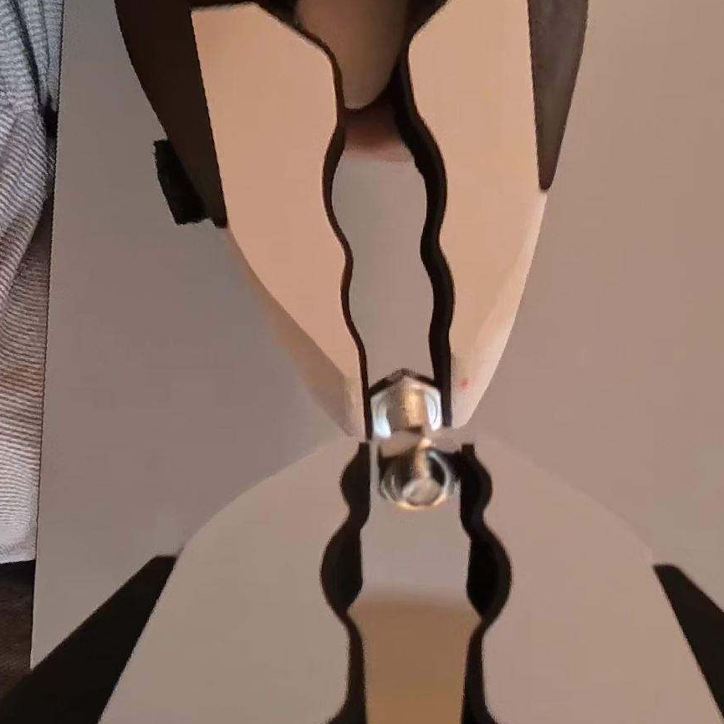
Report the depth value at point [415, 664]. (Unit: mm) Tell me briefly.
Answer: The distance from the camera to point [415, 664] is 336 mm.
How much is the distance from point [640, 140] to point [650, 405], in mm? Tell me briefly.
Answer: Point [640, 140] and point [650, 405] sit about 123 mm from each other.
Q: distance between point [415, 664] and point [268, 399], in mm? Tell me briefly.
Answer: Between point [415, 664] and point [268, 399], the distance is 161 mm.
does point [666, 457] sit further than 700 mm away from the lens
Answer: no
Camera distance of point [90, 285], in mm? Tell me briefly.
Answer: Looking through the camera, point [90, 285] is about 297 mm away.
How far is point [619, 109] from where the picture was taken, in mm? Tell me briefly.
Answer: The z-distance from the camera to point [619, 109] is 317 mm.
